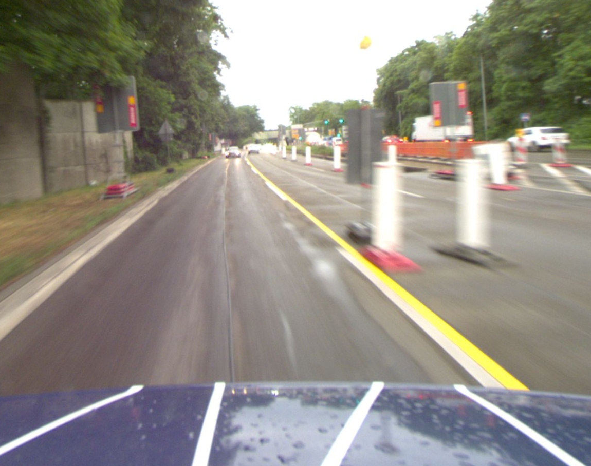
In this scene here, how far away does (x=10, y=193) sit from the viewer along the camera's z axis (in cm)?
1183

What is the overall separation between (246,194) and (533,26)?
34.9m

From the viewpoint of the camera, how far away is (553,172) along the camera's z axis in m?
19.6

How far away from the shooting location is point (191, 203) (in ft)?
43.6

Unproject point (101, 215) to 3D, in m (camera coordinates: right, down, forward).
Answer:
(-4.37, -0.36, 9.91)

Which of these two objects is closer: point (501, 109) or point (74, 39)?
point (74, 39)

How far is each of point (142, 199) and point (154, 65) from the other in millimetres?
31162

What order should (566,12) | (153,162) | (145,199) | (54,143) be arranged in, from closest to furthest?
(145,199) → (54,143) → (153,162) → (566,12)

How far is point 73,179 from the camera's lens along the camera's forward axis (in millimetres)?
19548

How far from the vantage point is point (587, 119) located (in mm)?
38220

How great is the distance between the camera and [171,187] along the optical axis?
16.7 meters

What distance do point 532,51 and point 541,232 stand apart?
45576 millimetres

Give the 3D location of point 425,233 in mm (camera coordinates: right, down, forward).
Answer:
(2131, -52, 8740)

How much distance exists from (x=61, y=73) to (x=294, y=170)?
63.6 feet

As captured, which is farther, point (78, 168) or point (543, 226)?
point (78, 168)

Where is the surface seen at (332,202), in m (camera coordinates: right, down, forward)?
(0.84, -0.86, 13.10)

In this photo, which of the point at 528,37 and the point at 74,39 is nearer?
the point at 74,39

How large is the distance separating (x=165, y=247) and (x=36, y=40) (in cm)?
535

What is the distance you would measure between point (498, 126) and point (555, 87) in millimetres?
11324

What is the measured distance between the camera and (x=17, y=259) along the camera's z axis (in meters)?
6.05

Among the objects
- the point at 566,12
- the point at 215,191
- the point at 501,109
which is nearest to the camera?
the point at 215,191

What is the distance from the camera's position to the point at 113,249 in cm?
757

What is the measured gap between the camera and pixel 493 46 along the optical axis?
47.6 metres
